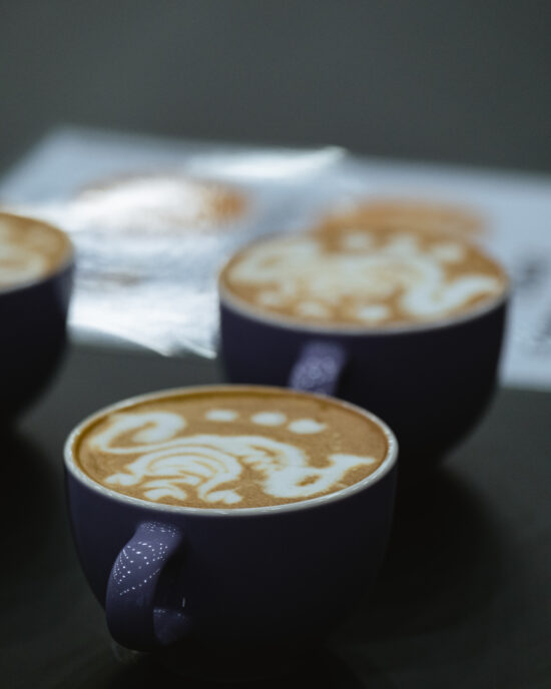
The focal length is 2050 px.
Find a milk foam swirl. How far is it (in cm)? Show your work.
Location: (213, 460)
Opposite edges: (91, 446), (372, 464)
Size in pixels = √((372 - 91)² + (464 - 446)²) = 282 px
Real size ≈ 9.4 cm
Distance from the camera = focal length × real size / size in pixels = 2050 × 9.4 / 282 = 68.3 cm
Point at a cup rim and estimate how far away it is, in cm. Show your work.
Location: (246, 510)
Opposite edges: (63, 456), (397, 459)
Size in pixels = √((397 - 63)² + (459 - 456)²) = 334 px
Real size ≈ 10.8 cm
Distance from the camera = focal length × real size / size in pixels = 2050 × 10.8 / 334 = 66.3 cm
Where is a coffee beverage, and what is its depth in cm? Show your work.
Location: (229, 447)
Opposite edges: (73, 447), (386, 444)
Size in pixels = √((386 - 73)² + (447 - 444)²) = 313 px
Real size ≈ 10.7 cm
Distance from the camera = focal length × real size / size in pixels = 2050 × 10.7 / 313 = 70.1 cm
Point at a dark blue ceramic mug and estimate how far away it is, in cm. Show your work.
Location: (227, 566)
Opposite edges: (83, 569), (381, 560)
Size in pixels = √((381 - 83)² + (569 - 560)²) = 298 px
Real size ≈ 9.4 cm
Distance from the camera = focal length × real size / size in pixels = 2050 × 9.4 / 298 = 64.7 cm
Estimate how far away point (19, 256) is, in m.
0.858
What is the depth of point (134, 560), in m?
0.635
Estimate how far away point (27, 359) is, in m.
0.813
